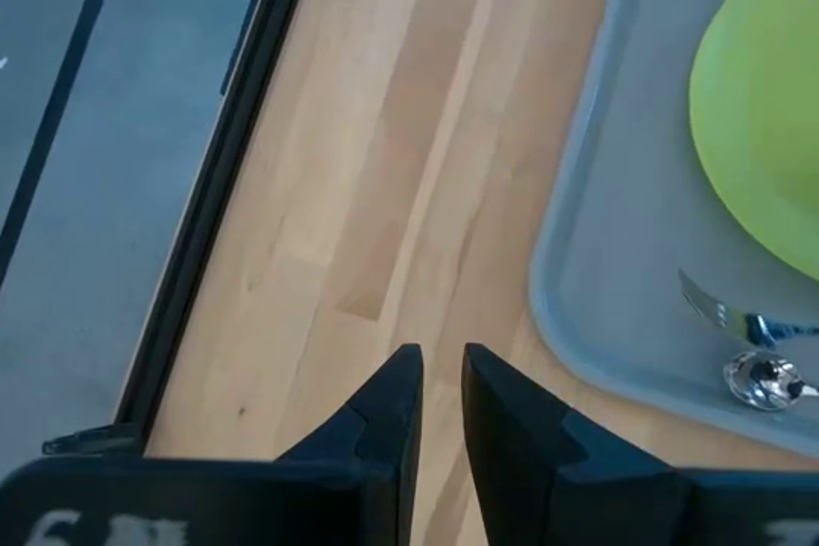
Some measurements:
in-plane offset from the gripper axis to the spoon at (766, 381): Right: 208 mm, down: 98 mm
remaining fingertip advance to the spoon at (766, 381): 150 mm
